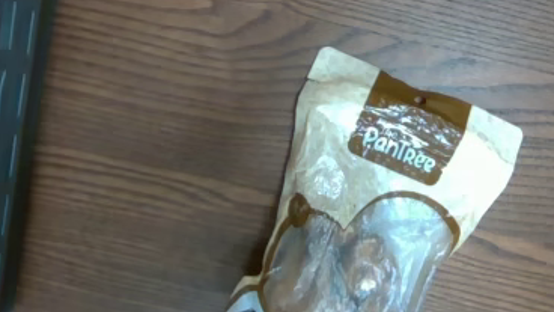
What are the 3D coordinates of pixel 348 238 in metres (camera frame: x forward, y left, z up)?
(0.321, -0.048, -0.055)

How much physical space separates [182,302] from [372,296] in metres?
0.138

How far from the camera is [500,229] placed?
33.9cm

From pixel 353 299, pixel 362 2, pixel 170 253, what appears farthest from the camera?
pixel 170 253

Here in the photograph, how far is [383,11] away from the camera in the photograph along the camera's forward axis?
338 millimetres

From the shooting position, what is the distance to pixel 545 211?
1.101 ft

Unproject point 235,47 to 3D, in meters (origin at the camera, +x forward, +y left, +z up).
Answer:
(0.349, 0.027, 0.074)

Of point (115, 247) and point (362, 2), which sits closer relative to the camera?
point (362, 2)

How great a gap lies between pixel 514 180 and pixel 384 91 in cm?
11.7

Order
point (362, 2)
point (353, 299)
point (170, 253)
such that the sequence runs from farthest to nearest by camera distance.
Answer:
point (170, 253) > point (362, 2) > point (353, 299)

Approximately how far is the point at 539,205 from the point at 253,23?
245mm

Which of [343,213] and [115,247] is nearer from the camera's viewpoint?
[343,213]

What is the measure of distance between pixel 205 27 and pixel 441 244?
221 mm

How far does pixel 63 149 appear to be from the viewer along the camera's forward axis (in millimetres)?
363

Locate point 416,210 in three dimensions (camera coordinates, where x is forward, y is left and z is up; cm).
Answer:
(32.7, -9.6, -3.7)

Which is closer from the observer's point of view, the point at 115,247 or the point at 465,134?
the point at 465,134

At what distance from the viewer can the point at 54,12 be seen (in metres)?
0.354

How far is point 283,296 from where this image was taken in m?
0.320

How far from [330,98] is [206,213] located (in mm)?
119

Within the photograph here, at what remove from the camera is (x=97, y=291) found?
36.7 cm

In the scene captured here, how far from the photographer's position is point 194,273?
1.182 ft

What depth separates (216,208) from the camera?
1.169 feet

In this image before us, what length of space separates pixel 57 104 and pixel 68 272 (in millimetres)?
117
